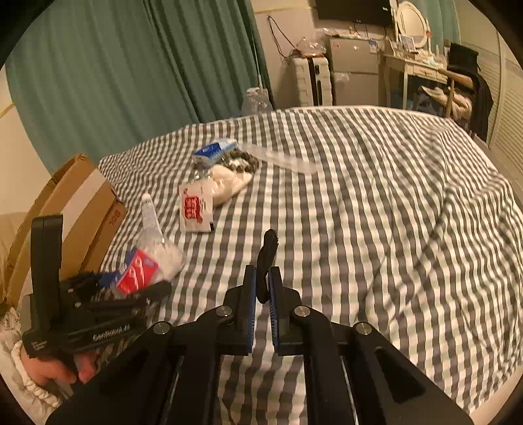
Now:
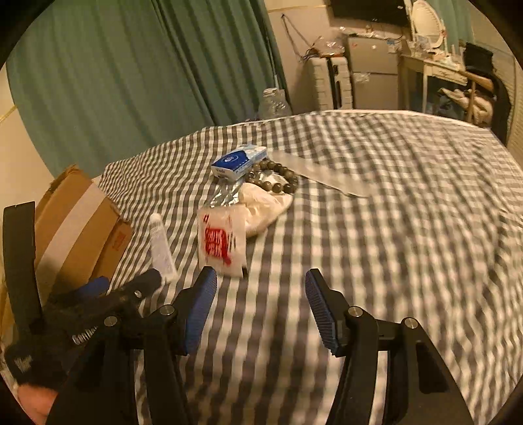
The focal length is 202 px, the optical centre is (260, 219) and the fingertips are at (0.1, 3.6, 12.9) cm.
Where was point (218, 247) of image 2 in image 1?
[193, 210]
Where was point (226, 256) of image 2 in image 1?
[199, 216]
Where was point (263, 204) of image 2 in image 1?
[226, 177]
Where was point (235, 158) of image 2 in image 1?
[211, 149]
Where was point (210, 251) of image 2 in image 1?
[188, 214]
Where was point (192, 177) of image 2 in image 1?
[176, 165]
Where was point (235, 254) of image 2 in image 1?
[205, 214]
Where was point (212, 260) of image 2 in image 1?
[189, 221]
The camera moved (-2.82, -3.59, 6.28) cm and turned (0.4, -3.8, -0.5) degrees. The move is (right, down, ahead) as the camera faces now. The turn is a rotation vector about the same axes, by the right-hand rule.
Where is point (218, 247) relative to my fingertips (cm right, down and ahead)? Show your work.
Match in image 1: (193, 210)
Lens distortion: small
Corrected for the turn = (193, 210) rotated by (-0.4, 3.8, 0.5) degrees = (208, 211)
Parallax in y = 211 - 247 = -36 px
Pixels from centre = 211 - 219 = -8 px
Depth = (focal length * move down - pixels from centre * move ahead) / parallax = (202 * (-3.59) - (-8) * 6.28) / (-36) = (-725.18 - (-50.24)) / (-36) = -674.94 / (-36) = 18.7 cm
Right of the camera: about -4.1 cm
Down from the camera: about 2.7 cm
From the fingertips = (right, down, depth) - fingertips = (-4.1, 2.7, 18.7) - (0.1, 3.6, 12.9) = (-4.2, -0.9, 5.8) cm
Would the fingertips close on that exact spot? no
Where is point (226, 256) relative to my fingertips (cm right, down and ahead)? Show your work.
Match in image 1: (199, 216)
Lens distortion: small
Corrected for the turn = (199, 216) rotated by (-0.4, 3.8, 0.5) degrees = (213, 217)
Parallax in y = 217 - 256 = -39 px
Pixels from centre = 217 - 219 = -2 px
Depth = (focal length * move down - pixels from centre * move ahead) / parallax = (202 * (-3.59) - (-2) * 6.28) / (-39) = (-725.18 - (-12.56)) / (-39) = -712.62 / (-39) = 18.3 cm
Right of the camera: about -3.2 cm
Down from the camera: about 3.5 cm
From the fingertips = (right, down, depth) - fingertips = (-3.2, 3.5, 18.3) - (0.1, 3.6, 12.9) = (-3.3, -0.1, 5.4) cm
Would the fingertips close on that exact spot? no
